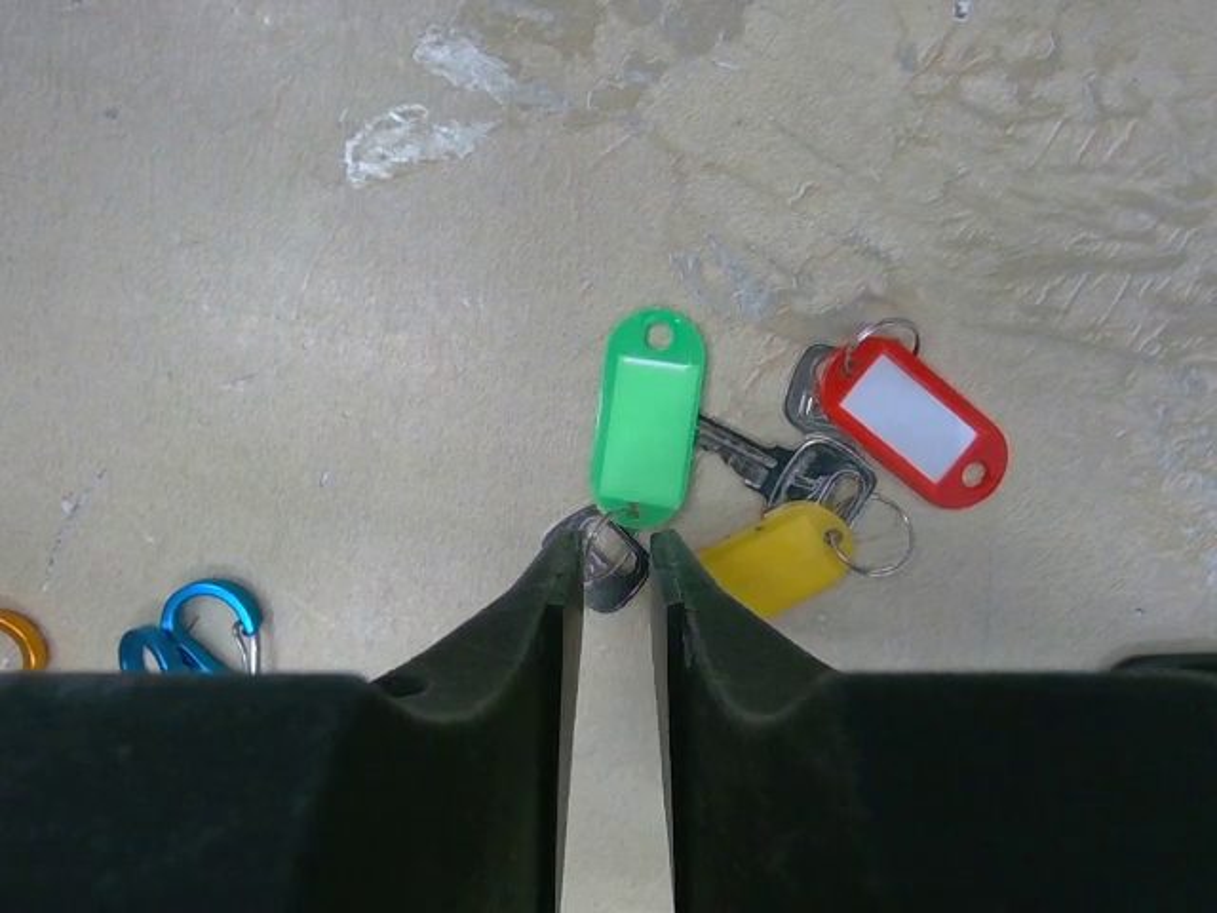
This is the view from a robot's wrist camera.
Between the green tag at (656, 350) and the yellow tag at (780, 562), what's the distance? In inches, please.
2 in
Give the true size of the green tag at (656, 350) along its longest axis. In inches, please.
2 in
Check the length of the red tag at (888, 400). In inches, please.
2 in
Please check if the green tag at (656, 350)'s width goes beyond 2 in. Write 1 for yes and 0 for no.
0
